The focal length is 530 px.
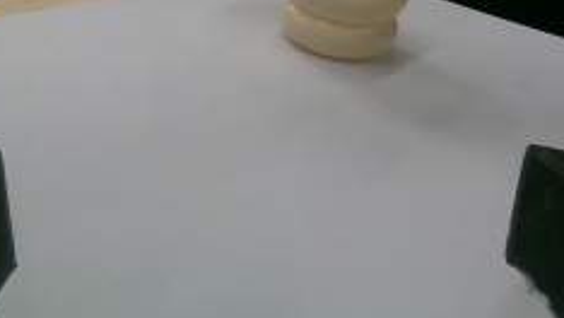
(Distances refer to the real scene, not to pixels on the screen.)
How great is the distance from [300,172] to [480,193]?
106 millimetres

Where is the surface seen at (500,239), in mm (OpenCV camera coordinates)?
(112, 42, 295)

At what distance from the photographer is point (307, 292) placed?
238 millimetres

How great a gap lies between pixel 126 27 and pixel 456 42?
317 mm

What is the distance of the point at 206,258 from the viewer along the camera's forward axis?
0.24 metres

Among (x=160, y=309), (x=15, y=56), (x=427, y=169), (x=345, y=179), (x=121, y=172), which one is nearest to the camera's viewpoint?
(x=160, y=309)

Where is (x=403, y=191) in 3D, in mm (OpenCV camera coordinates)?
(68, 18, 315)

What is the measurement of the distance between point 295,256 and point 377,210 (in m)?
0.06

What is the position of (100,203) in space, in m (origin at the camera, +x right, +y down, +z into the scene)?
(-0.093, 0.023, 0.259)

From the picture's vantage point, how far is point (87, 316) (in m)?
0.20

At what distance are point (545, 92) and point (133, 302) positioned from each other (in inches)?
15.34

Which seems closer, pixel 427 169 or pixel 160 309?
pixel 160 309

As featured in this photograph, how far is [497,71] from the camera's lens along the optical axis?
48.8 centimetres

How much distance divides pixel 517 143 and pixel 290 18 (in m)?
0.20

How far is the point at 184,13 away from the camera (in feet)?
1.62

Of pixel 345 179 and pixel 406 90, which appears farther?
pixel 406 90

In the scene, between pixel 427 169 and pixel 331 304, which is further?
pixel 427 169

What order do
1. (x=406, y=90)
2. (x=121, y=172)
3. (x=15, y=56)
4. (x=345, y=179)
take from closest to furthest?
1. (x=121, y=172)
2. (x=345, y=179)
3. (x=15, y=56)
4. (x=406, y=90)

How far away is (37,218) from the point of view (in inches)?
9.53

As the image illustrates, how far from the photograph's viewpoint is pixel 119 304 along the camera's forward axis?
21.3cm

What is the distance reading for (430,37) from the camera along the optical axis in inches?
21.01

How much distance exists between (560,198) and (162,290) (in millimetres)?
178

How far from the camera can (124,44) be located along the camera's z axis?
0.42m
